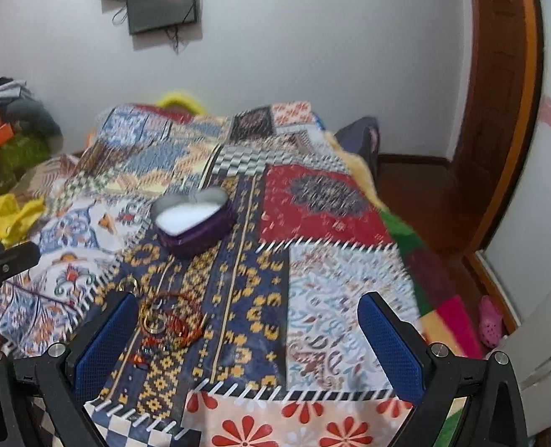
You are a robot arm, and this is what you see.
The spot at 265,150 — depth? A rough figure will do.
48 centimetres.
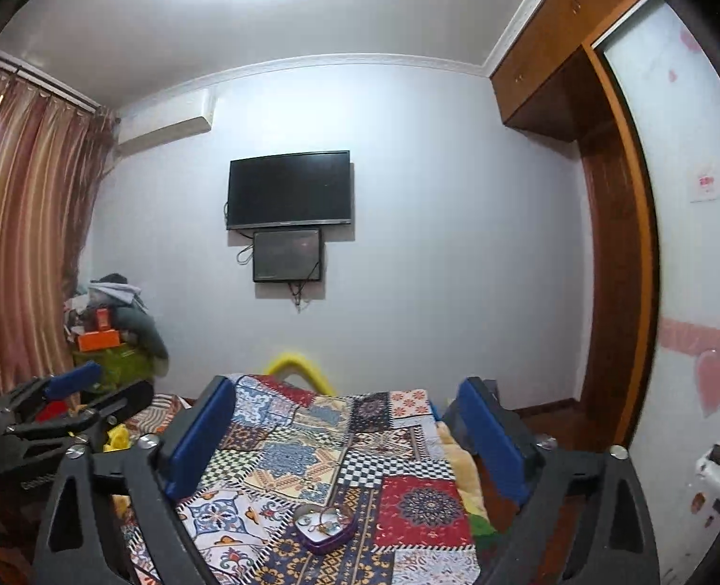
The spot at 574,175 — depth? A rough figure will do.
163 centimetres.
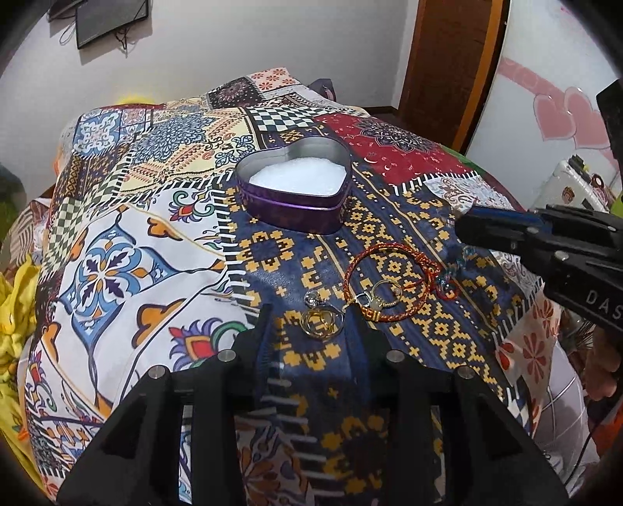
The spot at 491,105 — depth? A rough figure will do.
70 centimetres.
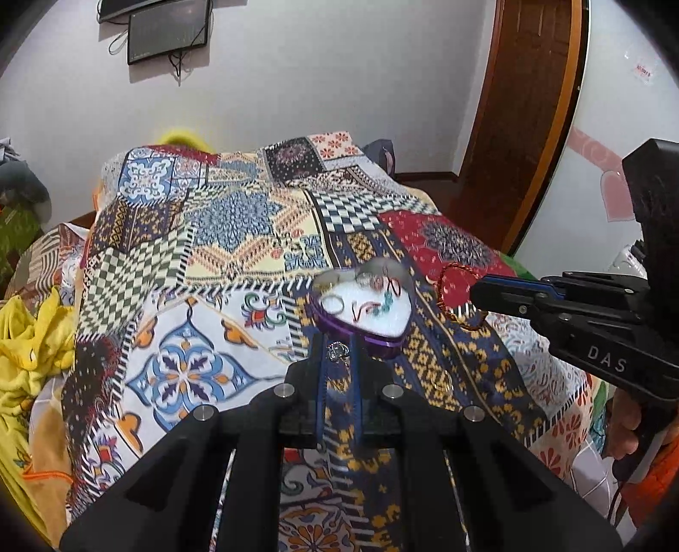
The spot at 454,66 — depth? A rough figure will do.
129 centimetres.
